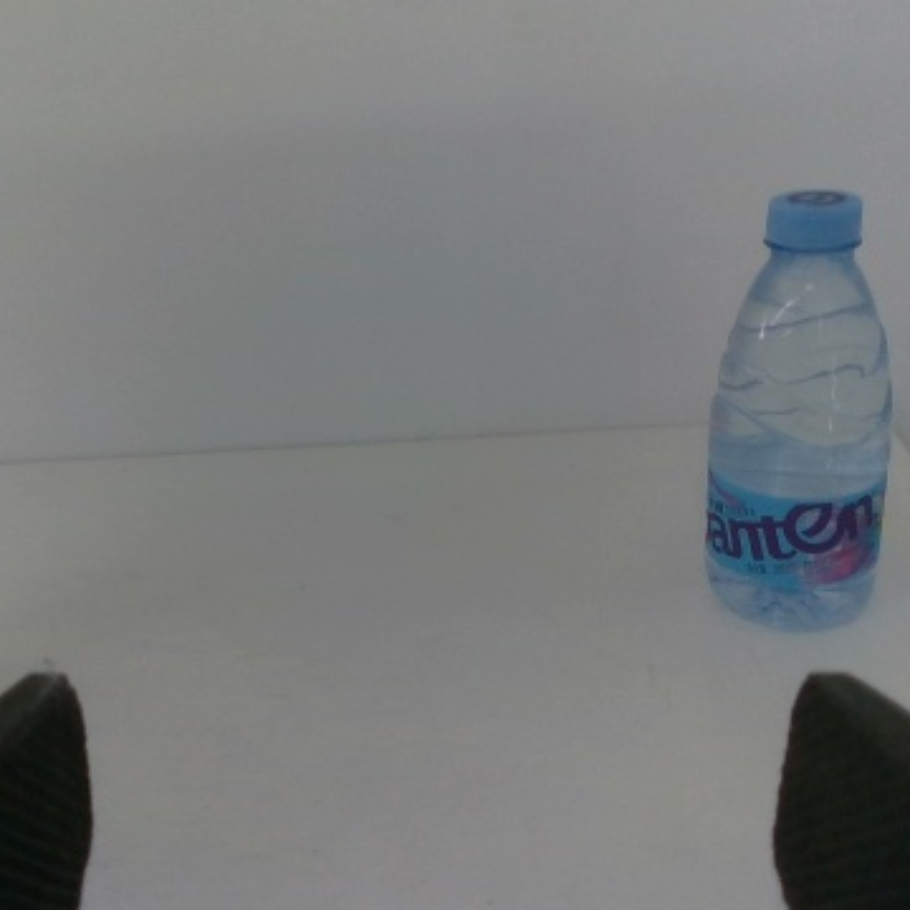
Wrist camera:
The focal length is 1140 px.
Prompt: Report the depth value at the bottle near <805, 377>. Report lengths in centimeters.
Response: Somewhere near 41.3 centimeters.

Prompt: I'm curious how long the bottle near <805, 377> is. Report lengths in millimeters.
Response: I'd guess 166 millimeters.

